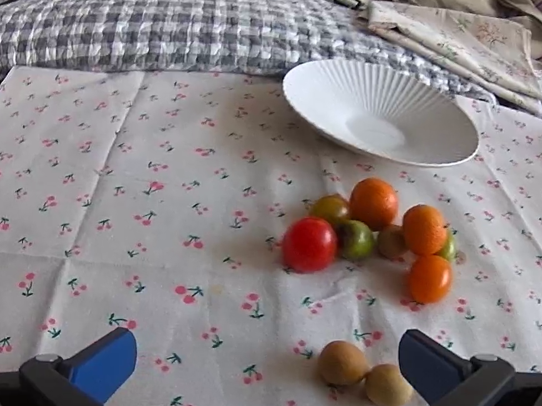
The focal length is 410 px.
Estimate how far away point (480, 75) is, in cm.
53.1
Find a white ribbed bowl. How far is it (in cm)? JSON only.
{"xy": [371, 108], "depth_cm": 45.9}
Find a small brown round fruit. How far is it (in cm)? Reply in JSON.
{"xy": [344, 364], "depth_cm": 21.8}
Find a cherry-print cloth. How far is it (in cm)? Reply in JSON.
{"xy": [90, 204], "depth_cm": 30.5}
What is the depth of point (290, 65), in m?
0.486
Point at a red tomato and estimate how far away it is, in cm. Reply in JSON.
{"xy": [309, 241], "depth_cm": 27.0}
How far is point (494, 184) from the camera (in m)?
0.403
